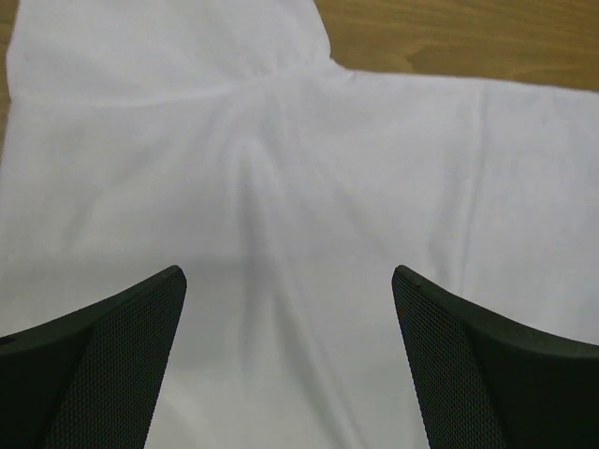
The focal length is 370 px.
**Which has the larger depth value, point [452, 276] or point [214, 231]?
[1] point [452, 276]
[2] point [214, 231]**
[1] point [452, 276]

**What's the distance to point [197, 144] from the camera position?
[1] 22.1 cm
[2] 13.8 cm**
[1] 22.1 cm

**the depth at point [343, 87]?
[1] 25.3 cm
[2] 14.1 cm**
[1] 25.3 cm

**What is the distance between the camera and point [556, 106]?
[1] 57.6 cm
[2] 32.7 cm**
[2] 32.7 cm

